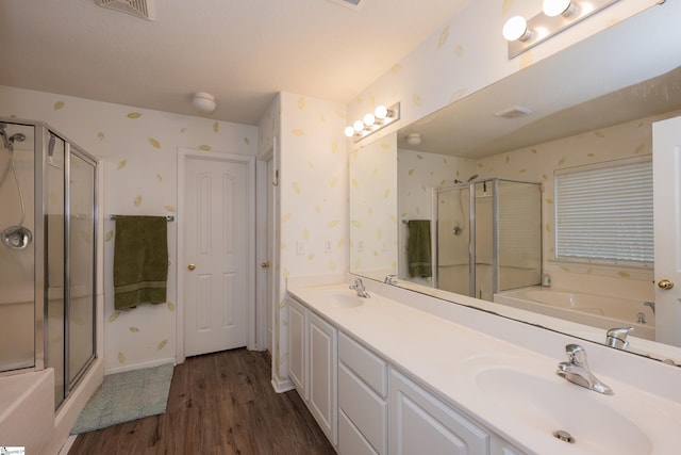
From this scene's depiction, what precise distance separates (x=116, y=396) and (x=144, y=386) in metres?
0.18

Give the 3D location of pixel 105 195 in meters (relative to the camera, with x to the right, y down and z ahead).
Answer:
(-2.01, -0.27, 2.53)

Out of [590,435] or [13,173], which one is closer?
[590,435]

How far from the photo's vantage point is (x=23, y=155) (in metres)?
1.75

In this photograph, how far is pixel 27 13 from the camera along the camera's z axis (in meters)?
1.46

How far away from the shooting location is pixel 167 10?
1466 millimetres

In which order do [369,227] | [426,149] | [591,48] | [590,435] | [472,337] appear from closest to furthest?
[590,435] < [591,48] < [472,337] < [426,149] < [369,227]

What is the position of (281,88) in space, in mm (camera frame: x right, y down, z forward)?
(-456, -1068, 2283)

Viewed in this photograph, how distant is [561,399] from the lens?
901 mm

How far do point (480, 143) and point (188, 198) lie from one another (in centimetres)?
260

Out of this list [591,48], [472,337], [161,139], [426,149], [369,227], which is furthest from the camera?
[161,139]

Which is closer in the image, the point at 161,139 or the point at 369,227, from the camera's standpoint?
the point at 369,227

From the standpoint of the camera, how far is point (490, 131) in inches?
54.9

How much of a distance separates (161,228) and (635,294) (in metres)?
3.06

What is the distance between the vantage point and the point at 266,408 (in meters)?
2.09

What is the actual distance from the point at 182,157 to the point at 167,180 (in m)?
0.26

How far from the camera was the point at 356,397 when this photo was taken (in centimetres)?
134

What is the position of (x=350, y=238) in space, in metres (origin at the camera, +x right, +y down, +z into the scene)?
(0.09, 0.09, 2.51)

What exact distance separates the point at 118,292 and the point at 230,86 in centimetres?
192

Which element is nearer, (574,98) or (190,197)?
(574,98)

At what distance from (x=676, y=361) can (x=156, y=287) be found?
3.13 metres

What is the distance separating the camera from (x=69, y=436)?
1791 mm

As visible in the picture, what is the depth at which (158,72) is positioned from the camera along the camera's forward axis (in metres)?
2.04
